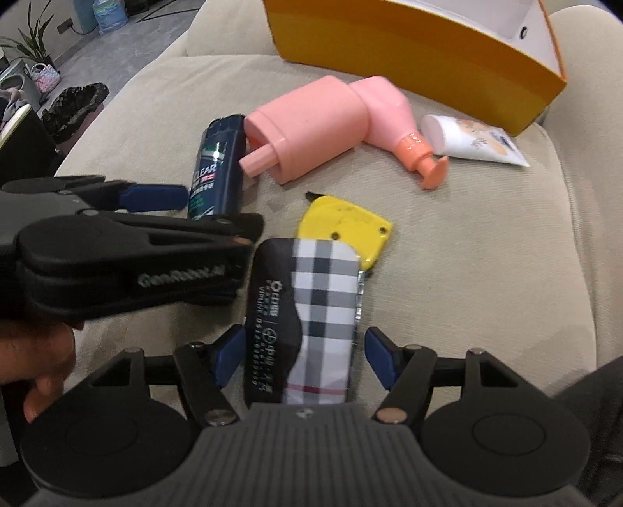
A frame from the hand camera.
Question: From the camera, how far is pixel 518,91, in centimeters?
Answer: 18.4

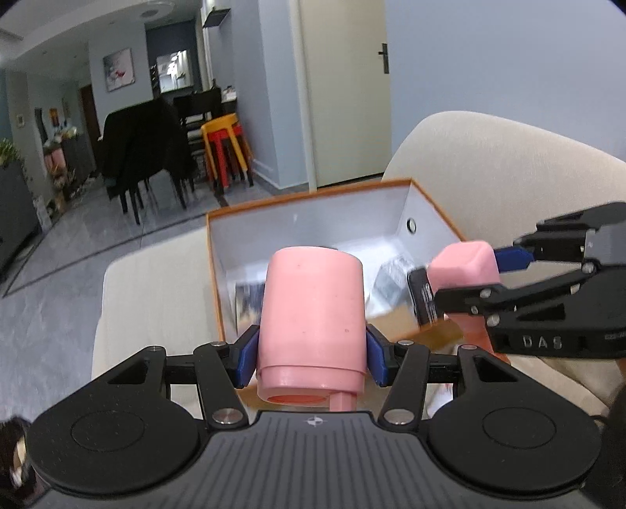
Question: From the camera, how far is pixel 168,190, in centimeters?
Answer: 242.4

